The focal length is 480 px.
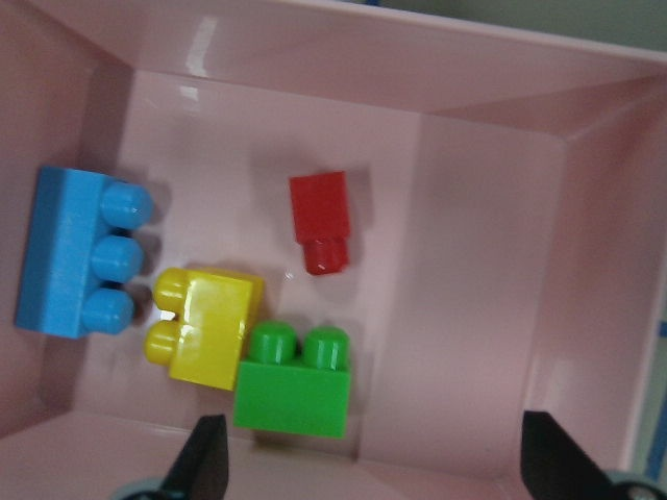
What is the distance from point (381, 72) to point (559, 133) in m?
0.121

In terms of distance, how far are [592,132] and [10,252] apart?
324mm

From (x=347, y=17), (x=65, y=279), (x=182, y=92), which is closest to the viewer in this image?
(x=347, y=17)

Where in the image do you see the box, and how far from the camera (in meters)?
[365, 47], 0.220 meters

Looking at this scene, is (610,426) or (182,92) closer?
(610,426)

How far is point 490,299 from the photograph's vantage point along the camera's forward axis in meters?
0.296

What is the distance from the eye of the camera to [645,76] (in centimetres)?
20.6

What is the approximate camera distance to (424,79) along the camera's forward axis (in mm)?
245

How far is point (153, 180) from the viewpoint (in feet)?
0.981

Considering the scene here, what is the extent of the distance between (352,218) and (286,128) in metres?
0.068

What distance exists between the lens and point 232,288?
270 millimetres

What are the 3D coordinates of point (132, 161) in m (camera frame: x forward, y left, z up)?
(0.299, 0.125, 0.055)

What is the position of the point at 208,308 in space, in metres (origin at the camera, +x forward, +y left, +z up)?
(0.270, 0.070, -0.032)

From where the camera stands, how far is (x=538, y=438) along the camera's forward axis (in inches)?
5.24

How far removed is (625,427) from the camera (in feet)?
0.670

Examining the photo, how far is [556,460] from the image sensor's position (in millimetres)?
122

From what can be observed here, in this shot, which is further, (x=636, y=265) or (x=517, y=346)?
(x=517, y=346)

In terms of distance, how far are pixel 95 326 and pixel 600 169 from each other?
0.951ft
